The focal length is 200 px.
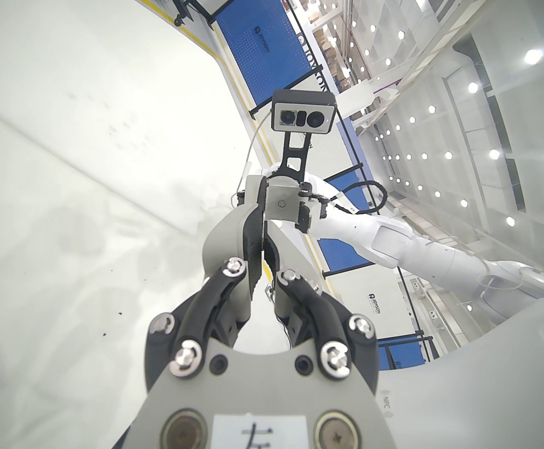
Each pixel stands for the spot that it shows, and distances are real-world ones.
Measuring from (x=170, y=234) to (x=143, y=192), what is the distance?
0.215ft

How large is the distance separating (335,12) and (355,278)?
19.606 ft

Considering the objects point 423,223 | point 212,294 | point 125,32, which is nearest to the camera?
point 212,294

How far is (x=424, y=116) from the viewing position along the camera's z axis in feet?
16.023

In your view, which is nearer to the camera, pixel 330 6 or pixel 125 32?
pixel 125 32

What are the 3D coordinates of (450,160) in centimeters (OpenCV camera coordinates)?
(447.1, -152.9, 462.6)

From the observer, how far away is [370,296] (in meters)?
3.069

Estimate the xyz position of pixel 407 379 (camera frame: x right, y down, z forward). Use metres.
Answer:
(0.210, 0.227, 0.280)

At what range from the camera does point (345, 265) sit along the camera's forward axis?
315.3cm

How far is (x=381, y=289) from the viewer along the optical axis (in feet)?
9.821

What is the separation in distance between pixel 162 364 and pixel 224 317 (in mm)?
26

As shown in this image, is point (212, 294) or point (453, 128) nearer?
point (212, 294)

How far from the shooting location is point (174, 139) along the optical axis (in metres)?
0.344

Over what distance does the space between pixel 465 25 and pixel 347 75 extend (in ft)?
9.433

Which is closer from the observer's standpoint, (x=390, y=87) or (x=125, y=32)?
(x=125, y=32)

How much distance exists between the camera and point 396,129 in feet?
20.107

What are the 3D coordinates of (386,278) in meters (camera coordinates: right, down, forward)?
(1.789, 0.794, 2.940)

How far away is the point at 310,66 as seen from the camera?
2631 millimetres

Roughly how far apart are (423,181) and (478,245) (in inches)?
92.19

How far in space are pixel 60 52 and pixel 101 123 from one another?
0.092 meters

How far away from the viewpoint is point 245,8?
2.631 meters

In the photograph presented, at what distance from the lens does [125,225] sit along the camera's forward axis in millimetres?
229

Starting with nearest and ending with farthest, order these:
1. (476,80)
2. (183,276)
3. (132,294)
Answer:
(132,294) → (183,276) → (476,80)
